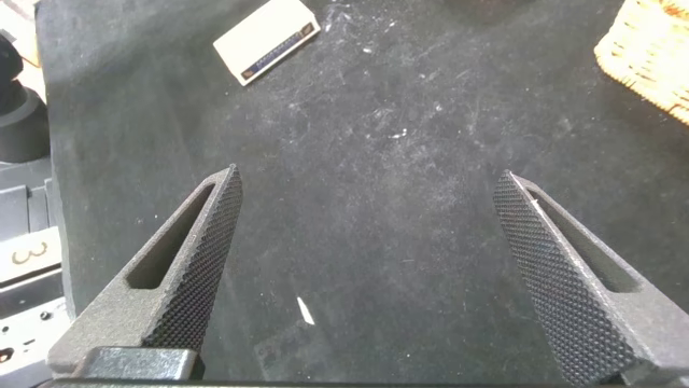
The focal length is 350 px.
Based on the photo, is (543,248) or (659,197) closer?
(543,248)

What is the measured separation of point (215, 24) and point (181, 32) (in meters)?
0.049

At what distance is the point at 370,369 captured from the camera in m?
0.215

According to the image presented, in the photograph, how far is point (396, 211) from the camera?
251mm

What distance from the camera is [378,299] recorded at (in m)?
0.231

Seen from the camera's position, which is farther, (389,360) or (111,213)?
(111,213)

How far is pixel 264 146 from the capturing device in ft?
1.025

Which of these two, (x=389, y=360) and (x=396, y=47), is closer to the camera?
(x=389, y=360)

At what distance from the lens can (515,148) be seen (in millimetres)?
245

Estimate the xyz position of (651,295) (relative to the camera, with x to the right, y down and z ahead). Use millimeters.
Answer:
(69, 22, 77)

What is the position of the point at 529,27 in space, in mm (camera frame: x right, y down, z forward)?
(152, -139, 283)

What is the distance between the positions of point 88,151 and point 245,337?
0.970ft

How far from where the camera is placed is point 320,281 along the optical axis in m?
0.247

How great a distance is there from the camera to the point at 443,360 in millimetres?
206

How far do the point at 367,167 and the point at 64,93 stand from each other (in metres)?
0.435

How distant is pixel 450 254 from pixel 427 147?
84 millimetres

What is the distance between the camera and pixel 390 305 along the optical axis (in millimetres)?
227
